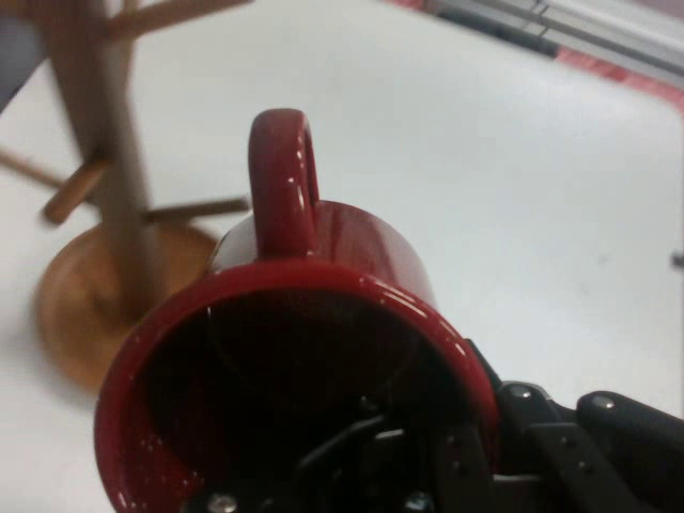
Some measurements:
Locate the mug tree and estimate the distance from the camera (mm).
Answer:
(96, 202), 323 millimeters
